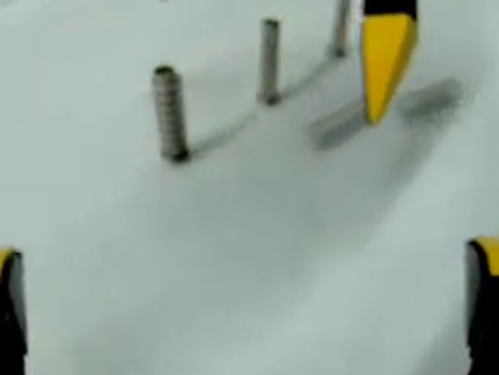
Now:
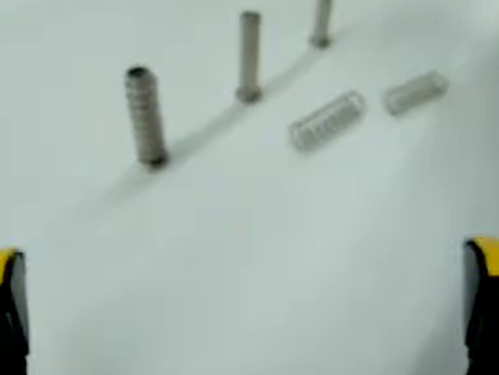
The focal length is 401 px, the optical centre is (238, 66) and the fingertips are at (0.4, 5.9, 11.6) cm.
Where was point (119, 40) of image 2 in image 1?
[142, 44]
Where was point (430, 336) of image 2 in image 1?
[436, 337]
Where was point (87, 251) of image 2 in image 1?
[105, 241]
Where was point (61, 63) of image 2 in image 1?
[87, 64]
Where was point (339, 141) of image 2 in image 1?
[354, 144]
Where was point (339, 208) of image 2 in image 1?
[352, 205]
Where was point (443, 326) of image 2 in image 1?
[447, 327]
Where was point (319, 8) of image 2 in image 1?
[337, 18]
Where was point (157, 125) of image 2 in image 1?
[181, 121]
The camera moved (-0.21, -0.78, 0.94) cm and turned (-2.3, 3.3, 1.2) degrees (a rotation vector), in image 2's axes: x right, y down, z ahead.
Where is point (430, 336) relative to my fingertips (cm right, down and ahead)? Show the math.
Match in image 1: (436, 337)
Lens distortion: too large to triangulate
Depth by eye ≈ 12.4 cm
Right of the camera ≈ 8.0 cm
Down from the camera ≈ 11.2 cm
Offset = (right, down, depth) - fingertips = (8.0, 11.2, 12.4) - (0.4, 5.9, 11.6) = (7.6, 5.3, 0.8) cm
Is that point where the fingertips would close? no
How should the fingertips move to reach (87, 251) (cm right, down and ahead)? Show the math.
Match in image 1: (105, 241)
Lens distortion: too large to triangulate
Depth by eye ≈ 16.0 cm
Right of the camera ≈ -6.9 cm
Down from the camera ≈ 8.5 cm
Offset = (right, down, depth) - fingertips = (-6.9, 8.5, 16.0) - (0.4, 5.9, 11.6) = (-7.3, 2.6, 4.4) cm
Is that point where the fingertips would close? no
